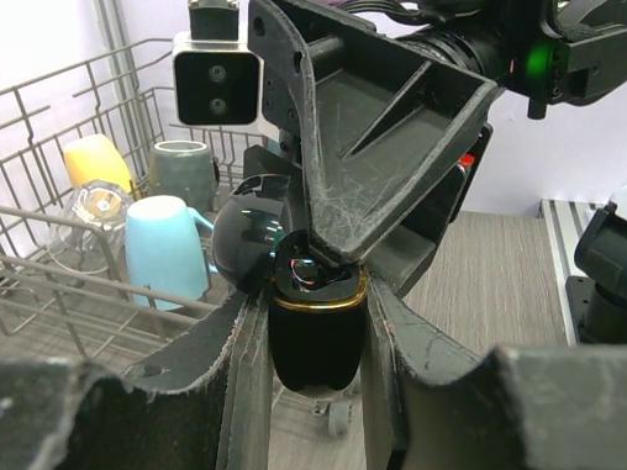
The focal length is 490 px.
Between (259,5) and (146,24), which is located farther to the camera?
(146,24)

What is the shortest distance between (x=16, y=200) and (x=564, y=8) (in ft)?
2.165

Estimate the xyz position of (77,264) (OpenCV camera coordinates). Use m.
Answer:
(-0.275, 0.034, 0.571)

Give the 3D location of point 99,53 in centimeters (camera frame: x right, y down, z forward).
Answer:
(-35.6, -30.2, 80.3)

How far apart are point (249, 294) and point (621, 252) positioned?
0.420m

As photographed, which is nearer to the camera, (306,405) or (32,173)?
(306,405)

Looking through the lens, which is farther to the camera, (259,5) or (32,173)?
(32,173)

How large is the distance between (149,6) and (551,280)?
745 mm

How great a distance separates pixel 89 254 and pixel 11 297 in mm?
145

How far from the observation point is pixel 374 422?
9.1cm

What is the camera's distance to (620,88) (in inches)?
25.50

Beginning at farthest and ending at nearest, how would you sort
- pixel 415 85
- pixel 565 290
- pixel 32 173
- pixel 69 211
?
pixel 32 173
pixel 565 290
pixel 69 211
pixel 415 85

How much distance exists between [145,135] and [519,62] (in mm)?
770

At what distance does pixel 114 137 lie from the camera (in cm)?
78.8

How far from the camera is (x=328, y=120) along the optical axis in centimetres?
15.2

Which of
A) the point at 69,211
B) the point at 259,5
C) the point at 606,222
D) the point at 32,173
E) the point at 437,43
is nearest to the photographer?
the point at 259,5

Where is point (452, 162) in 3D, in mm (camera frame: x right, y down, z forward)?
(43, -22, 147)

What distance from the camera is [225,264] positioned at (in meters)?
0.106

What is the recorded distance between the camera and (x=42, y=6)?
0.687 m

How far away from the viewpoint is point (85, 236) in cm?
54.1

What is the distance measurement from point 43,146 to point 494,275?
2.076ft

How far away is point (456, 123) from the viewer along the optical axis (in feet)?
0.467

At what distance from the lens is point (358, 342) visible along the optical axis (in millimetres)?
115
